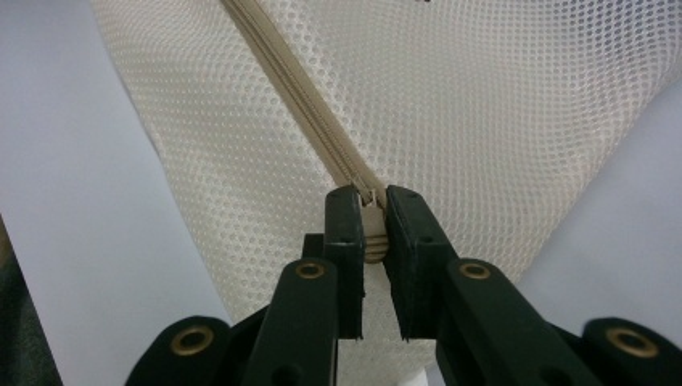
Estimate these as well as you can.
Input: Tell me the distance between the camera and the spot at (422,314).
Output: 3.0 inches
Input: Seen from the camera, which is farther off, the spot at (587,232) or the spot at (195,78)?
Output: The spot at (587,232)
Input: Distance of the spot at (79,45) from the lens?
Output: 7.5 inches
